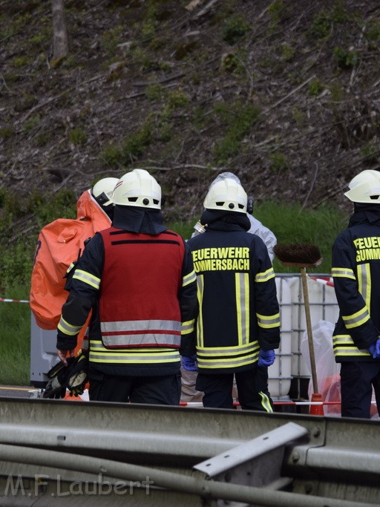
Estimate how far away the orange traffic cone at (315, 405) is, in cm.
1558.6
